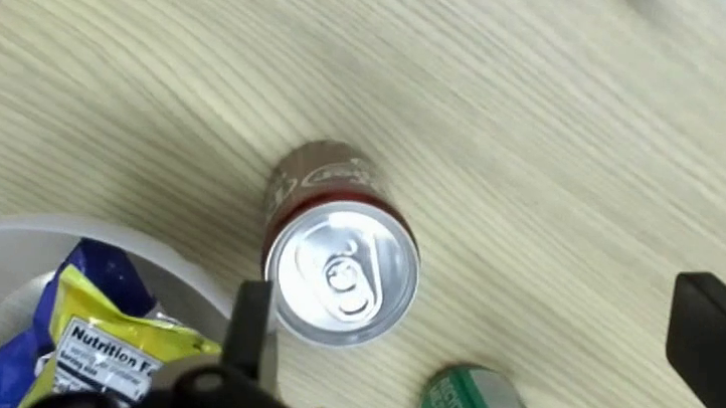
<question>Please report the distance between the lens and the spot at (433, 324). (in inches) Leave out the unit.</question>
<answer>14.9</answer>
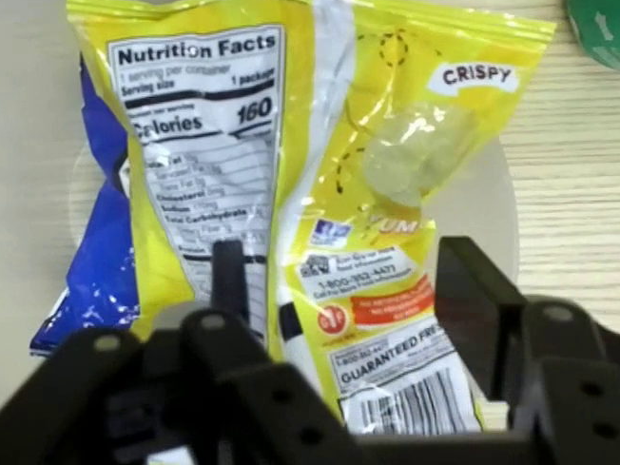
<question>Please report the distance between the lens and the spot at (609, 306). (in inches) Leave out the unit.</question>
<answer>13.1</answer>
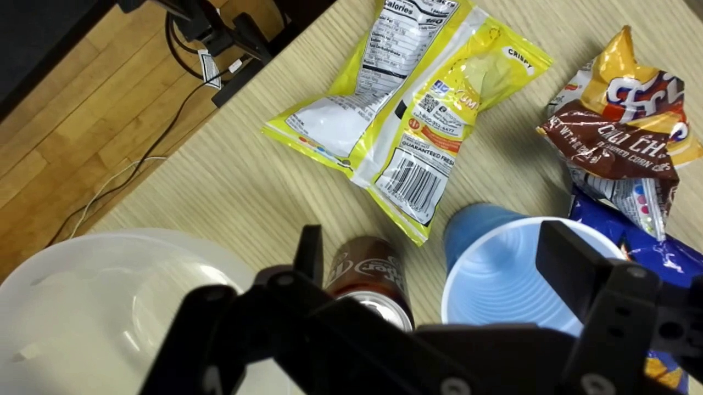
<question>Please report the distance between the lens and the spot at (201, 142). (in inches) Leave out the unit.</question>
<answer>12.3</answer>
